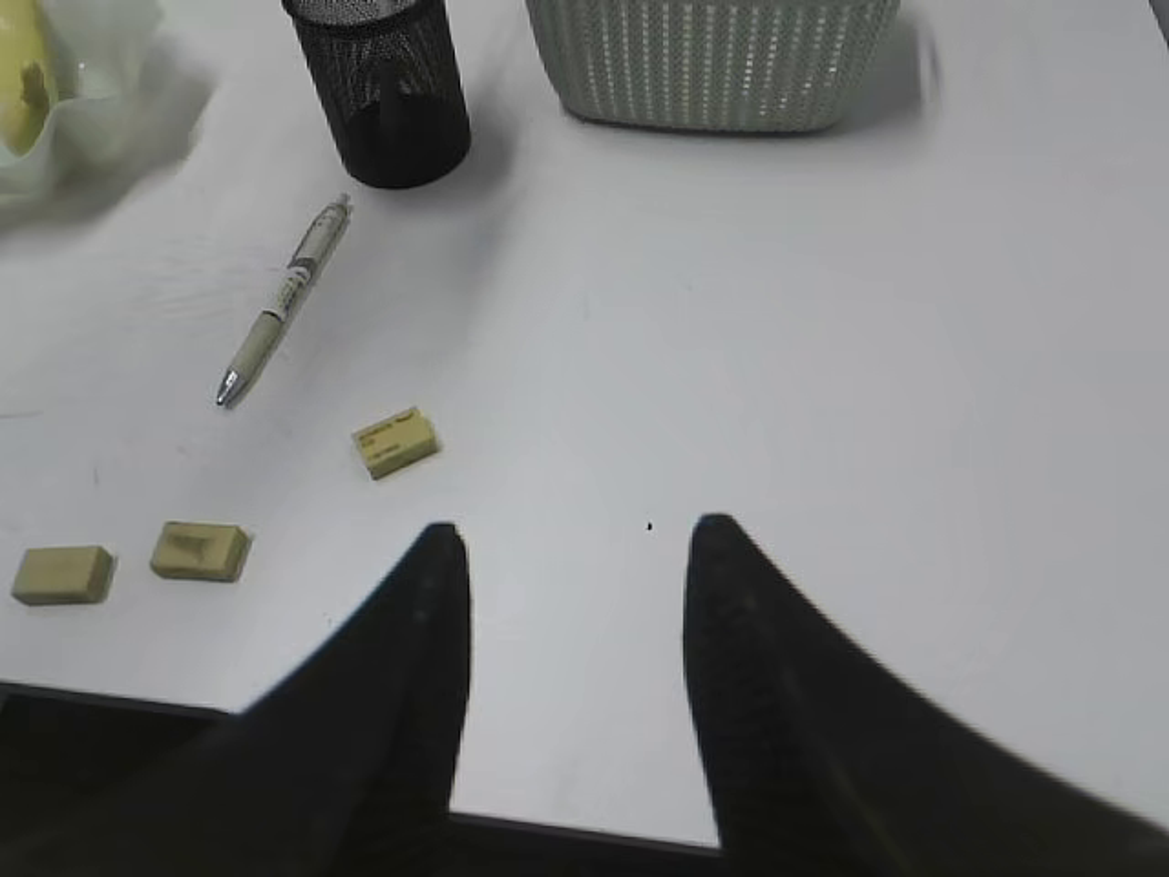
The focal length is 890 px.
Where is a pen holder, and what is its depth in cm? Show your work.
Pixel: (379, 55)
Edge pixels: (320, 99), (458, 71)
Size in the image = sqrt((458 - 320)^2 + (99 - 71)^2) = 141 px
Real size: about 7.2 cm
Distance = focal length * real size / size in the image = 890 * 7.2 / 141 = 45.4 cm
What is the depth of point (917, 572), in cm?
34.4
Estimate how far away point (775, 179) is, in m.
0.476
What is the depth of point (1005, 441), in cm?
37.4
